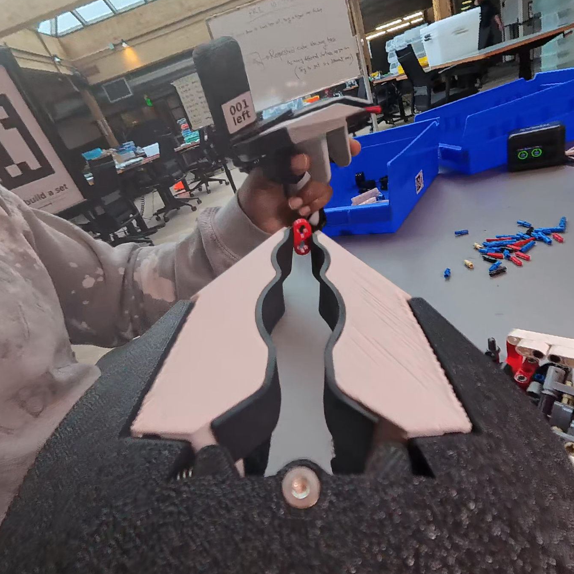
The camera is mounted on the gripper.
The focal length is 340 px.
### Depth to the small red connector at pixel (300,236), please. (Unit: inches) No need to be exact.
Somewhere near 5 in.

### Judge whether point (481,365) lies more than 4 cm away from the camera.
yes

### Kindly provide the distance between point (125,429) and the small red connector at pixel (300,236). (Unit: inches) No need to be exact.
Roughly 4 in in a straight line.

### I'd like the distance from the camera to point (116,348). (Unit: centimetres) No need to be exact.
Looks like 50 cm.

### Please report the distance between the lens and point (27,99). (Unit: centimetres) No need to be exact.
Approximately 66 cm.

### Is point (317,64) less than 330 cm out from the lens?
yes

